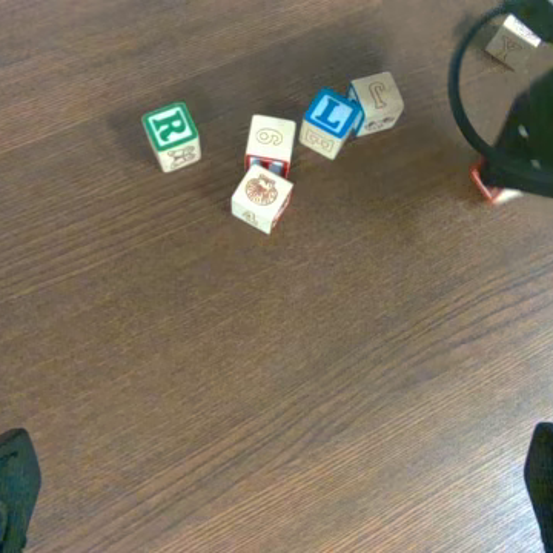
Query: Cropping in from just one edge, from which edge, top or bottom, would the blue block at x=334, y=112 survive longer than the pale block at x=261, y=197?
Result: bottom
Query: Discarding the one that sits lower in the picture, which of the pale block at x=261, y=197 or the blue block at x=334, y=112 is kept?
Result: the blue block
